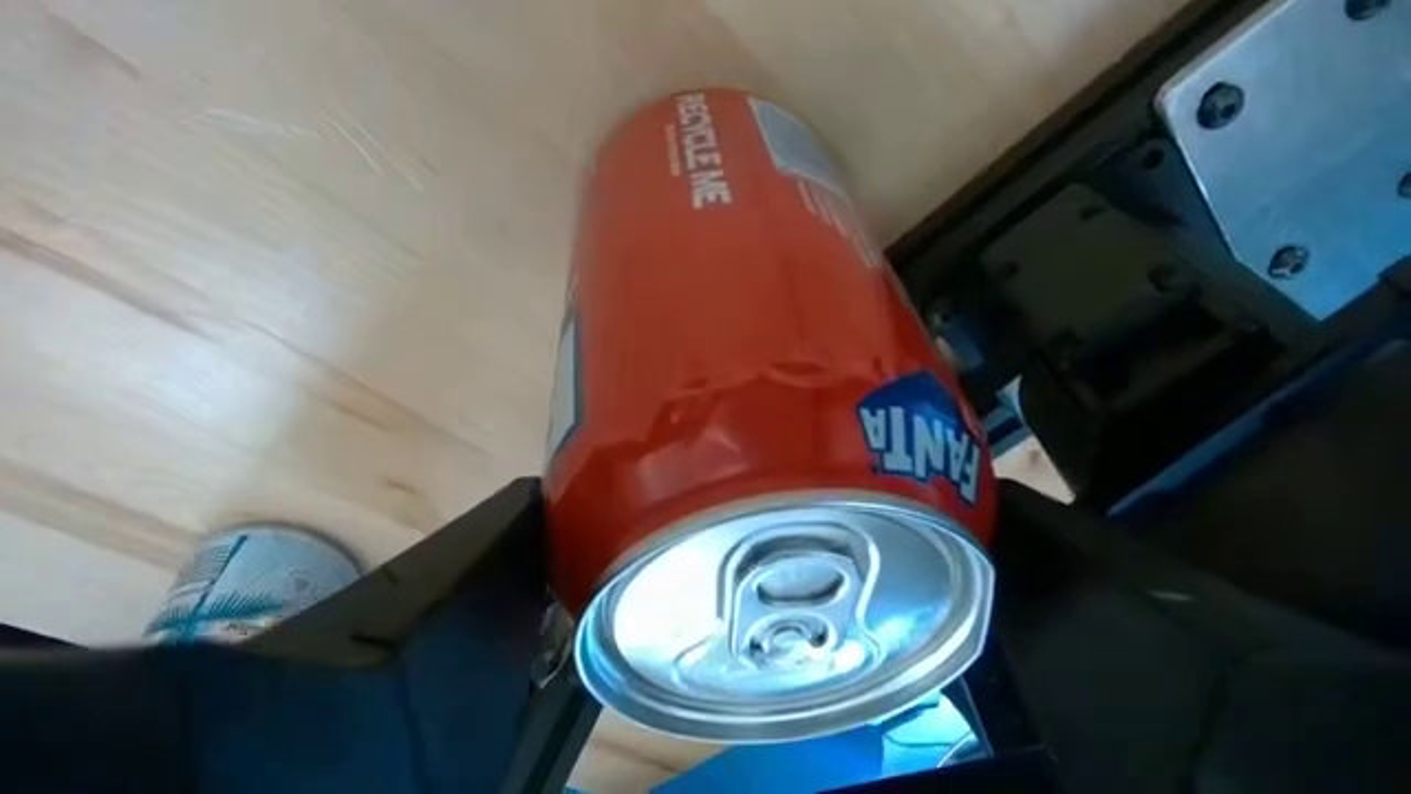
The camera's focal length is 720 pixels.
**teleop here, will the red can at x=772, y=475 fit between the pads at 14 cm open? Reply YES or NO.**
YES

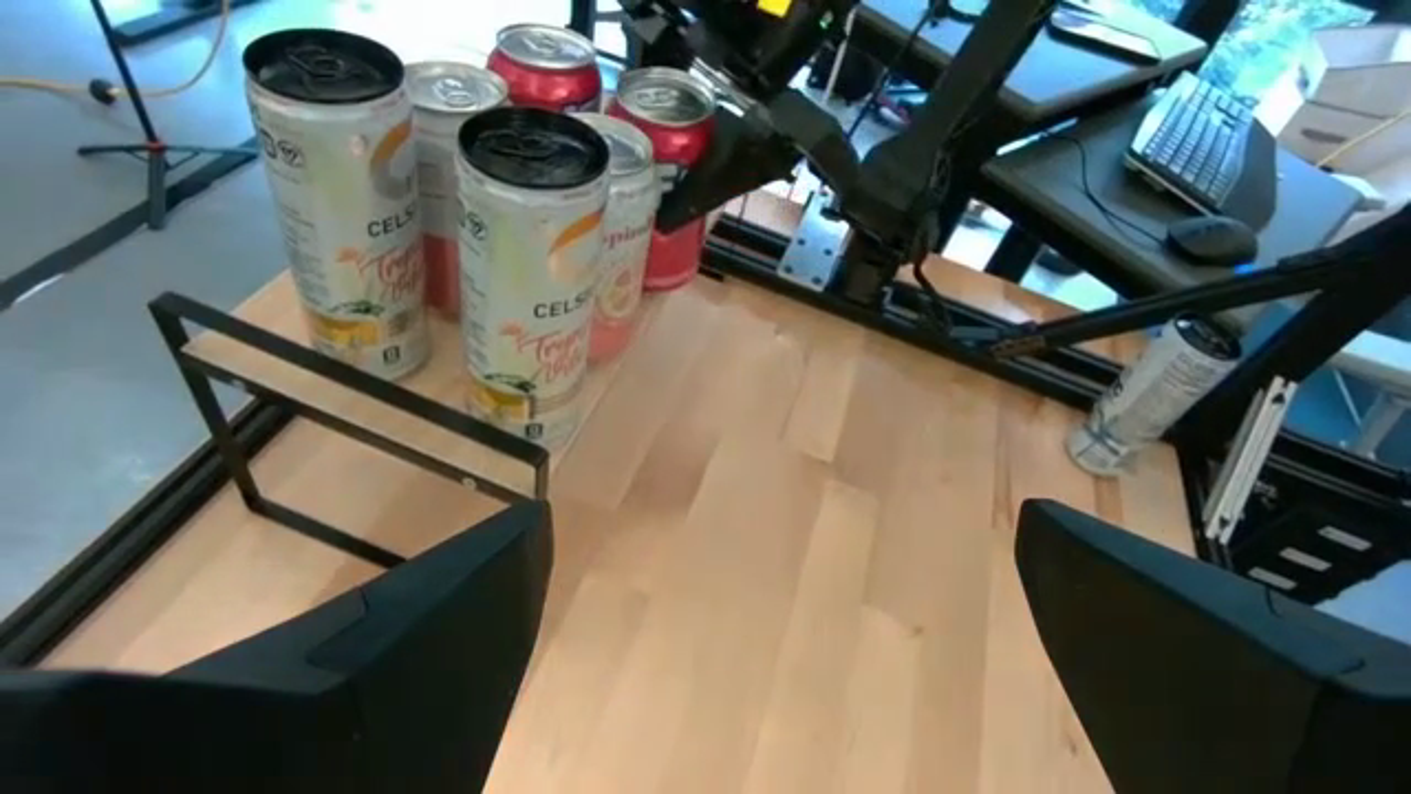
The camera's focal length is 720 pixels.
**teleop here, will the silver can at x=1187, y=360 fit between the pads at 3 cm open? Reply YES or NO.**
NO

